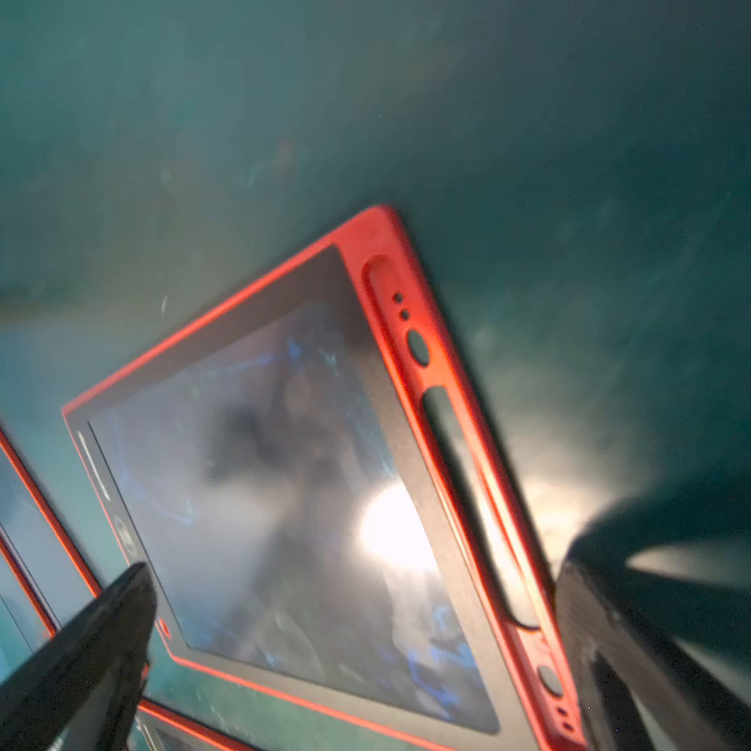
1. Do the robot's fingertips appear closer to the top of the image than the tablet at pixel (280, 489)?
no
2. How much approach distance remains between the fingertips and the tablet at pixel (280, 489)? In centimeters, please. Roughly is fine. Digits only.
5
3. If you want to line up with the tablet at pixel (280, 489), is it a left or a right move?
left
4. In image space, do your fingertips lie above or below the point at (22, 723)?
above
